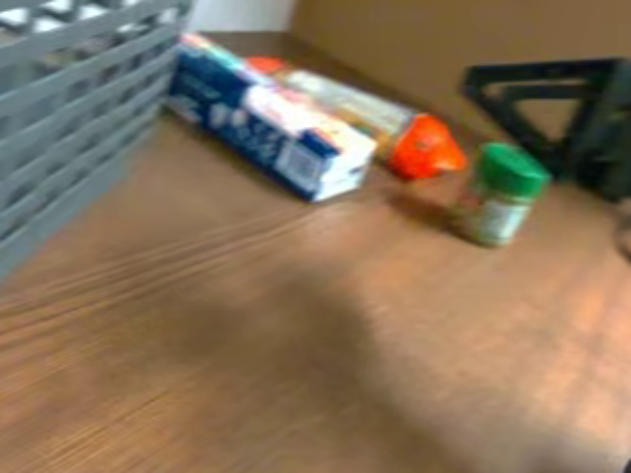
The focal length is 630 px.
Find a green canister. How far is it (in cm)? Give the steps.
Pixel: (510, 180)
Edges: (471, 179), (525, 213)
Apparent span = sqrt((525 - 471)^2 + (213 - 179)^2) = 64 px
Physical span: about 6.1 cm
Distance = focal length * physical span / apparent span = 630 * 6.1 / 64 = 60.0 cm
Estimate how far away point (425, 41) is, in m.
0.965
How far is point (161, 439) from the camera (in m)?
0.313
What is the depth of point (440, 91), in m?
0.975
